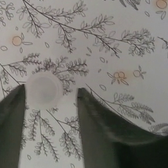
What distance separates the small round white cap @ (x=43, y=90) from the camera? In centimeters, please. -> The depth is 19.9 cm.
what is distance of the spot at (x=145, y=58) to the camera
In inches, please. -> 7.9 in.
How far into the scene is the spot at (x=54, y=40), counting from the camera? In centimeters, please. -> Somewhere near 20.0 cm.
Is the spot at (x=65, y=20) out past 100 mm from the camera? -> Yes.
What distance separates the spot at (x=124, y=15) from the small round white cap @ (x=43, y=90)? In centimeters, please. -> I get 9.7 cm.
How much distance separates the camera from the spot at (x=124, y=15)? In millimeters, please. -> 201 mm or so.
